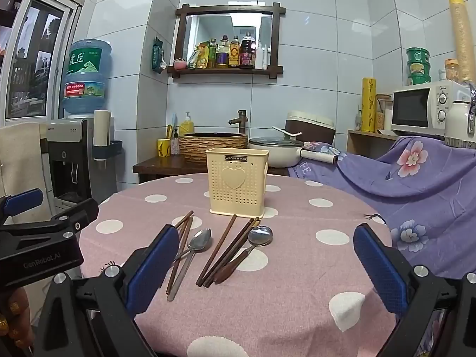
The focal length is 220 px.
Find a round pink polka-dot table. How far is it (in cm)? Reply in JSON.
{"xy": [300, 286], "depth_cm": 27.2}
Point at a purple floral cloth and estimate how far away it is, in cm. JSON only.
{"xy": [441, 188], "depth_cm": 53.6}
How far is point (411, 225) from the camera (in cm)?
55.2
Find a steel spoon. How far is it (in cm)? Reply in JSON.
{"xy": [198, 241], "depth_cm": 35.1}
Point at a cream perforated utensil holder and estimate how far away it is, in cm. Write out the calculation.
Location: (237, 185)
Opposite edges: (208, 180), (265, 184)
Span in the image = √((265 - 208)² + (184 - 180)²) = 57 px
Physical span ≈ 13.4 cm
Depth = focal length · physical span / span in the image = 220 · 13.4 / 57 = 51.7 cm
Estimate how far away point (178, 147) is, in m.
1.270
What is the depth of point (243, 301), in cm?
24.0
